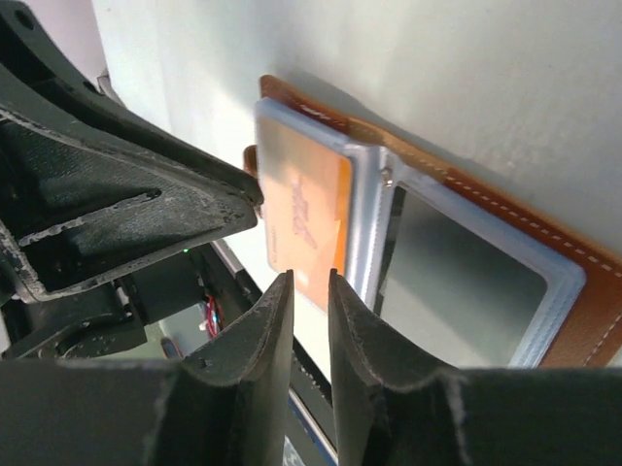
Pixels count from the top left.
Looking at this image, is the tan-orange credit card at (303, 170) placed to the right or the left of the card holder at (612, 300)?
Left
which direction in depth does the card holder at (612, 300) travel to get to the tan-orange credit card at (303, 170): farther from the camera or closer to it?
Farther
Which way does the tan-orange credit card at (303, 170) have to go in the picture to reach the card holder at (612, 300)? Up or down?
Down
